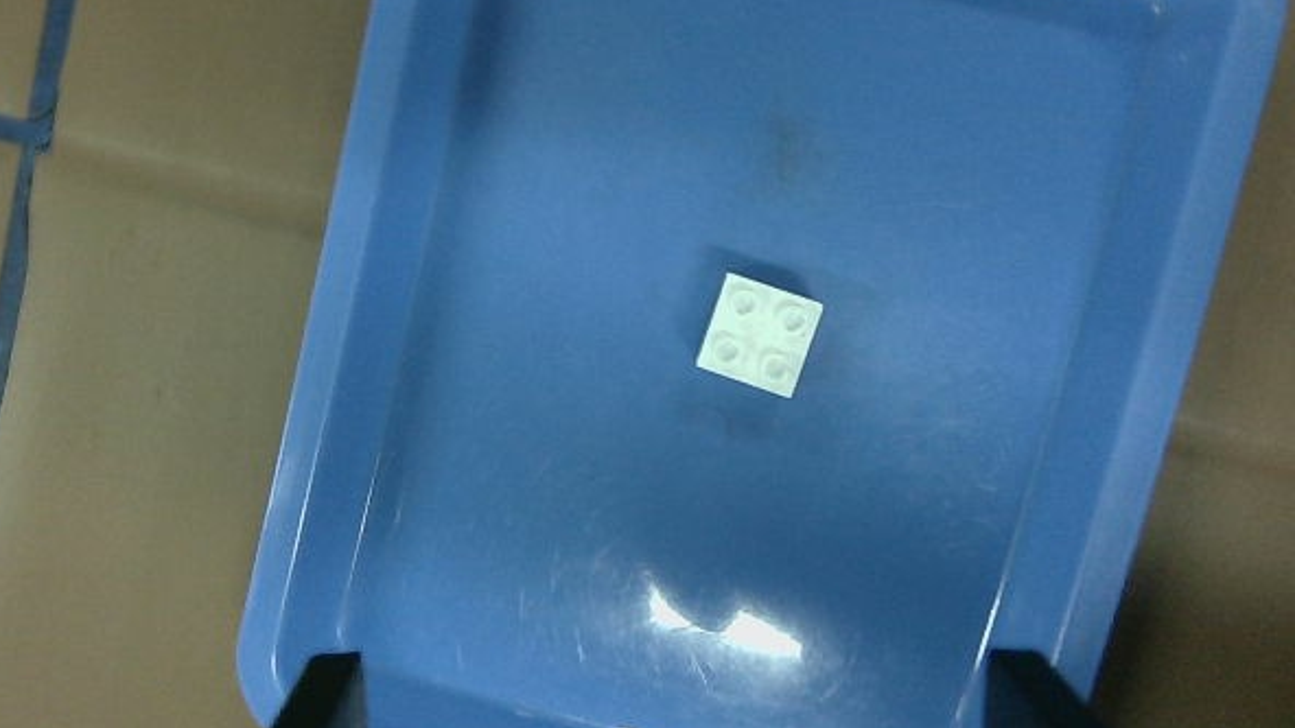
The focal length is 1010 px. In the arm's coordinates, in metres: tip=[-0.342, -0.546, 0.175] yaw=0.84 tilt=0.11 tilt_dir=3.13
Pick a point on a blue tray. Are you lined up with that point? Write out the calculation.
Blue tray: pixel (924, 77)
Where the gripper would land: (682, 451)
Offset right in the image ≈ 0.080 m
Offset up in the image ≈ 0.123 m
Image right, in the arm's axes = (cos(yaw), sin(yaw)) = (cos(0.84), sin(0.84)) = (0.667, 0.745)
Image up, in the arm's axes = (-sin(yaw), cos(yaw)) = (-0.745, 0.667)
Move = offset right · image right + offset up · image up = 0.080 · (0.667, 0.745) + 0.123 · (-0.745, 0.667) = (-0.038, 0.142) m
Goal = tip + move = (-0.342, -0.546) + (-0.038, 0.142) = (-0.380, -0.404) m
Length of the move = √((-0.038)² + 0.142²) = 0.147 m
Lined up (within 0.02 m)? 0.147 ≥ 0.02, so no
